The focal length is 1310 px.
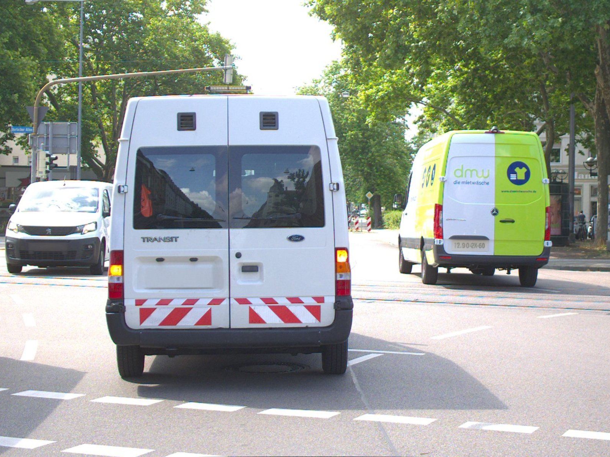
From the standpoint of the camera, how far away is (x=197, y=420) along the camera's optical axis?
8.95m

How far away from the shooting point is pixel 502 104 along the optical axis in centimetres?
5929

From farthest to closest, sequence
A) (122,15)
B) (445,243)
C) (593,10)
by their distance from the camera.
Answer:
(122,15), (593,10), (445,243)

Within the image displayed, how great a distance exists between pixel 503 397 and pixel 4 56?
167 feet

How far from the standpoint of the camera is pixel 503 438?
831cm

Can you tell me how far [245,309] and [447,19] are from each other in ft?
112

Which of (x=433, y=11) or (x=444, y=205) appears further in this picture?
(x=433, y=11)

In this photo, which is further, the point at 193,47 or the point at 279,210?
the point at 193,47

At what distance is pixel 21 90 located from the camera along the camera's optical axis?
188 ft

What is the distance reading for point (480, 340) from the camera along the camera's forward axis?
1379 centimetres

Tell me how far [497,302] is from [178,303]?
9.35m

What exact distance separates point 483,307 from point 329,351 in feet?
25.0

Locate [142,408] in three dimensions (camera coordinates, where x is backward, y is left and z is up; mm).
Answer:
(-9527, 1189, -1301)

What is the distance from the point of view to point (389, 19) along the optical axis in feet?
135

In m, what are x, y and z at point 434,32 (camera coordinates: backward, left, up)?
(-44.28, -4.38, 6.62)

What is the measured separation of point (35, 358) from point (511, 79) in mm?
47954

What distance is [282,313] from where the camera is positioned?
33.0 feet

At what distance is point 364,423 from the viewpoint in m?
8.83

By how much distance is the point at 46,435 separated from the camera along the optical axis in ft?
27.6

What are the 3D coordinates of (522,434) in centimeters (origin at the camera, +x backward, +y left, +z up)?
(-835, -139, -131)

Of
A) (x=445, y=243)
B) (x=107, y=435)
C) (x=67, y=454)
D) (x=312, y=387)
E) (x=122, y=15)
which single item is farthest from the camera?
(x=122, y=15)

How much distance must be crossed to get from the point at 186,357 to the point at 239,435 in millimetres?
2517

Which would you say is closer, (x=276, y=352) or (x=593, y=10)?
(x=276, y=352)
